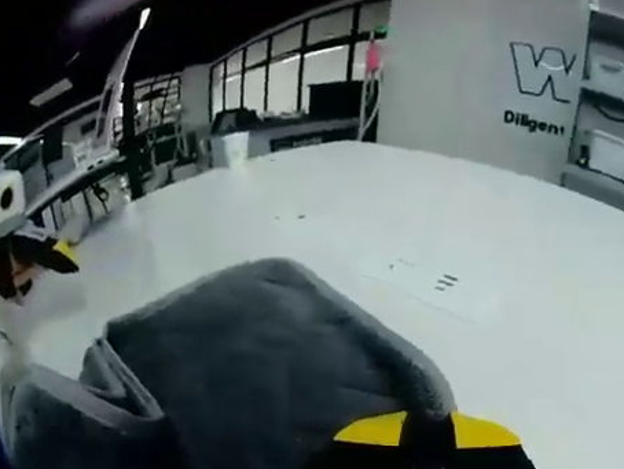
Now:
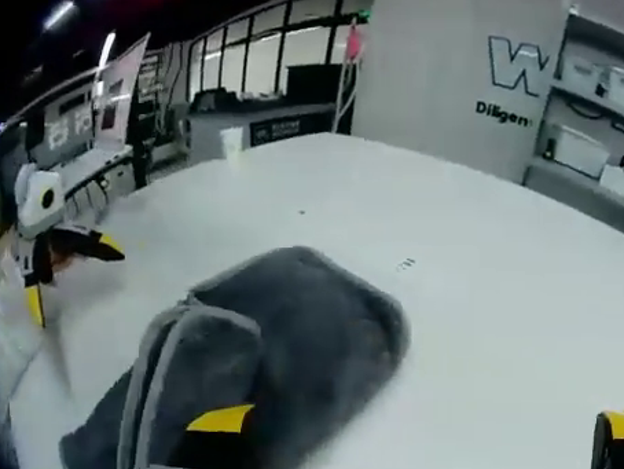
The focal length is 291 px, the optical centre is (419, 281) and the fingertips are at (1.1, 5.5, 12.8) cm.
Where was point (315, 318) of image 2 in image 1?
[285, 371]
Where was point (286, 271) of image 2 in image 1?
[249, 296]
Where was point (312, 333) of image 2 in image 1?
[277, 397]
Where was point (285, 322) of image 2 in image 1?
[236, 378]
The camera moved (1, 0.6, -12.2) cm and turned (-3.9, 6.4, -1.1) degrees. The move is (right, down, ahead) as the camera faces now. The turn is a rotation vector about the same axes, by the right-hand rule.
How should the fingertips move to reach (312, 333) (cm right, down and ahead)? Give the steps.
Match in image 1: (277, 397)
Lens distortion: too large to triangulate
Estimated depth ≈ 22.1 cm
Right of the camera ≈ -8.6 cm
Down from the camera ≈ 4.2 cm
Offset = (right, down, depth) − fingertips = (-8.6, 4.2, 22.1) − (1.1, 5.5, 12.8) = (-9.7, -1.3, 9.3) cm
Between the fingers? no
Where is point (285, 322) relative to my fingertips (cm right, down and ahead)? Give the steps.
Match in image 1: (236, 378)
Lens distortion: too large to triangulate
Estimated depth ≈ 22.0 cm
Right of the camera ≈ -11.1 cm
Down from the camera ≈ 3.4 cm
Offset = (right, down, depth) − fingertips = (-11.1, 3.4, 22.0) − (1.1, 5.5, 12.8) = (-12.2, -2.1, 9.2) cm
Between the fingers? no
